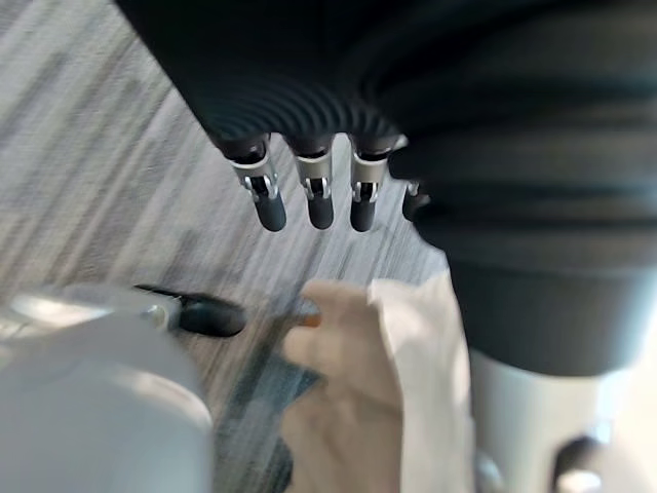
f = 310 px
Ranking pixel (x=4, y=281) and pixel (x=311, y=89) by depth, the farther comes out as pixel (x=4, y=281).
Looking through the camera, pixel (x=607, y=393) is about 6.4 centimetres away.
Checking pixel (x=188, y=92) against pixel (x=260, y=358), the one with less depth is pixel (x=188, y=92).
